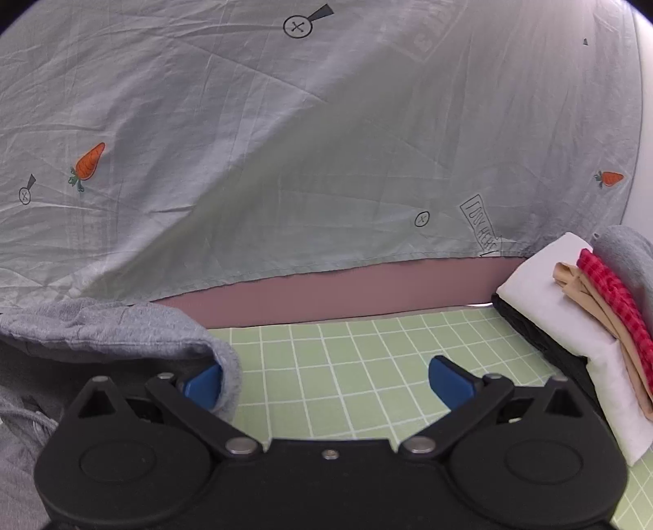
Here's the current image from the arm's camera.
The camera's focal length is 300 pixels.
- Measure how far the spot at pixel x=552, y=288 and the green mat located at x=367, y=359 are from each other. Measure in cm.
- 28.6 cm
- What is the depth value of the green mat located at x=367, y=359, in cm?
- 35.8 cm
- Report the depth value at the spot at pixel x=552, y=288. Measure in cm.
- 35.5 cm
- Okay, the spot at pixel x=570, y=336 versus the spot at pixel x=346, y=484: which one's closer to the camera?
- the spot at pixel x=346, y=484
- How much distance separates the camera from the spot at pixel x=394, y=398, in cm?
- 30.6 cm
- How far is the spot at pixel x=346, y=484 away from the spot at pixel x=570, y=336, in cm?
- 39.7 cm
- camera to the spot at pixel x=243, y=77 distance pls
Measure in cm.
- 24.3 cm
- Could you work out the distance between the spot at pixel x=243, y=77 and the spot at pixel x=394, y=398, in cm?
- 36.9 cm
